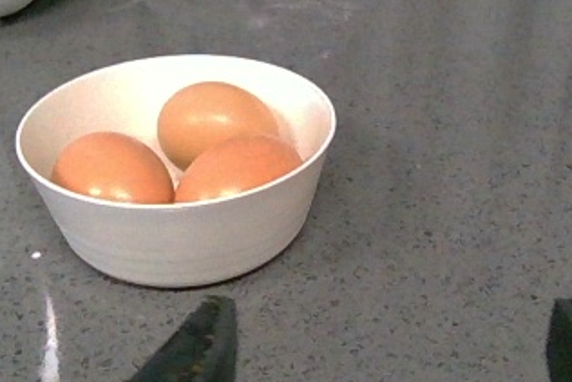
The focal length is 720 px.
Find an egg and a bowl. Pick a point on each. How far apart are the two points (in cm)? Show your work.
Egg: at (109, 165), depth ≈ 25.3 cm
Bowl: at (205, 241), depth ≈ 23.8 cm
Offset in the image plane ≈ 4.4 cm
Depth offset = 25.3 − 23.8 = 1.5 cm
Straight-line distance = √(offset in the image plane² + depth offset²) = √(4.4² + 1.5²) = 4.6 cm
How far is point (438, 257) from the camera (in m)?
0.278
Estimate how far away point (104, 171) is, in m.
0.251
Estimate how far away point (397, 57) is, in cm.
45.0
